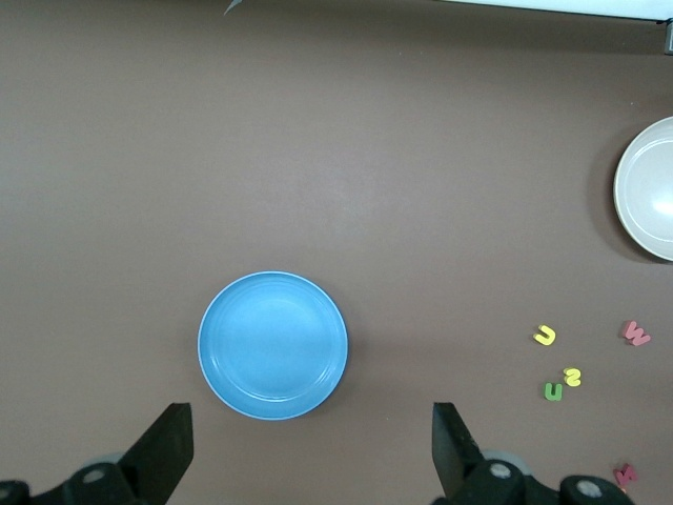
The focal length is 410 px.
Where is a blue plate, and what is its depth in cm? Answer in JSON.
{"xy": [271, 334], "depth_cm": 55.6}
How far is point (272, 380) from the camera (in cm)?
55.7
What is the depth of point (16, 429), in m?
0.56
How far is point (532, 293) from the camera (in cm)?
56.1
